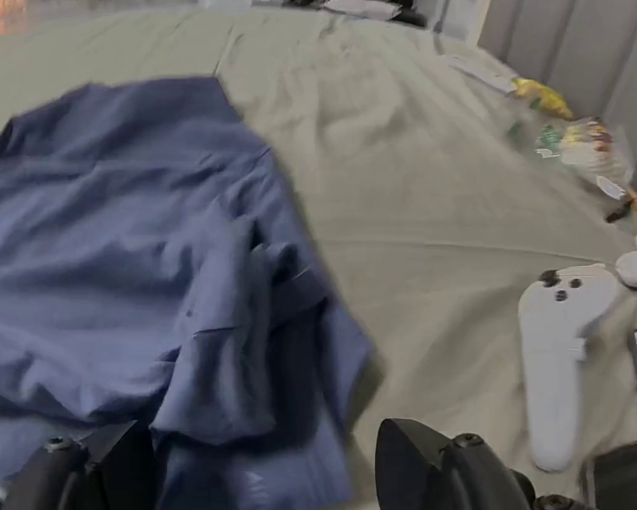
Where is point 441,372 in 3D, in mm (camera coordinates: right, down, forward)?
(64, 59, 168)

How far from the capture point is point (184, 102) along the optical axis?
0.869ft

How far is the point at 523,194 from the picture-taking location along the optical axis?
11.85 inches

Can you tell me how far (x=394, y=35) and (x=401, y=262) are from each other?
2.153 feet

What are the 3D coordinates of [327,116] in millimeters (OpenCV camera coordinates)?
(11, -132, 322)

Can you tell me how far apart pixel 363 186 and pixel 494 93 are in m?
0.402

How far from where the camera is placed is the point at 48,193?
185 mm

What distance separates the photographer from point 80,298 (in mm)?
150

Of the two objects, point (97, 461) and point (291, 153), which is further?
point (291, 153)

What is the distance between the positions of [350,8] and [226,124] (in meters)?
2.406

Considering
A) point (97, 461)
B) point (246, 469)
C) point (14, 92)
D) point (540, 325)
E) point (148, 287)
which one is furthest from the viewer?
point (14, 92)

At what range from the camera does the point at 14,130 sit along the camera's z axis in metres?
0.196

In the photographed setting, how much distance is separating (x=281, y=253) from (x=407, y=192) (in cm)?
12.9

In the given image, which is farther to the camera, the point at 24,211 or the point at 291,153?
the point at 291,153

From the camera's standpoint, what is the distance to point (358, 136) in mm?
304

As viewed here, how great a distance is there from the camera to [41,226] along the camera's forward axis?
0.170 meters

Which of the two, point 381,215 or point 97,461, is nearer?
point 97,461

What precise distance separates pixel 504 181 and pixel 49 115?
0.409 metres

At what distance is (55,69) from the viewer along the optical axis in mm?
347

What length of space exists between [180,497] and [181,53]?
494mm

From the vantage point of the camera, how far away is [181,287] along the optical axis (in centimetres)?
16.5

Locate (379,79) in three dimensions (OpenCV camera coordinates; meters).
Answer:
(0.084, -0.227, 0.422)

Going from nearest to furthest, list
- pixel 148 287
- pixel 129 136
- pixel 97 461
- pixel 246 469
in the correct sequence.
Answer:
pixel 97 461, pixel 246 469, pixel 148 287, pixel 129 136
